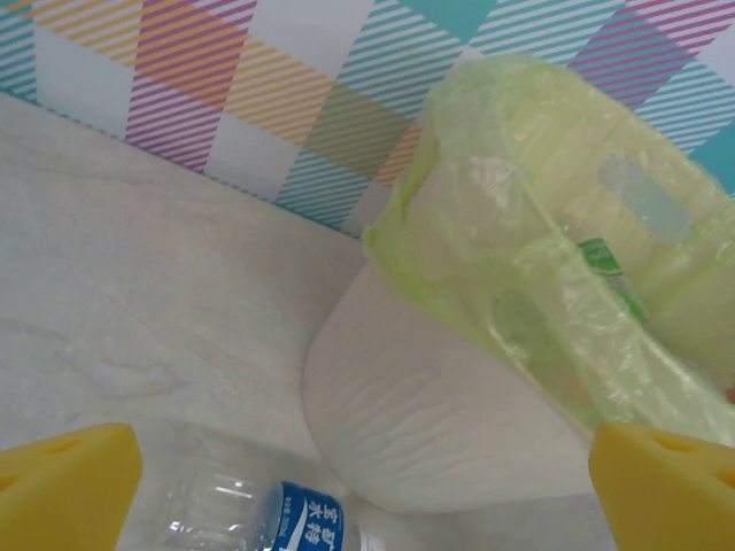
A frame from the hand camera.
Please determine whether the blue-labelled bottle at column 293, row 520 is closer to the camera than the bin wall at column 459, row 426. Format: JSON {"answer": false}
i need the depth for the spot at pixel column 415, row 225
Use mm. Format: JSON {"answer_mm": 240}
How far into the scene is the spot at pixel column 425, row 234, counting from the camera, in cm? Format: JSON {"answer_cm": 22.7}
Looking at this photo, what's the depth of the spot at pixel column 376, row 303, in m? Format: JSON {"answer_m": 0.298}
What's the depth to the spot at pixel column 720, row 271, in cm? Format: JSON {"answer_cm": 33.2}
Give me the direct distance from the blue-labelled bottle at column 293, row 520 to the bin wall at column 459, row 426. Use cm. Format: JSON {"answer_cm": 13.5}
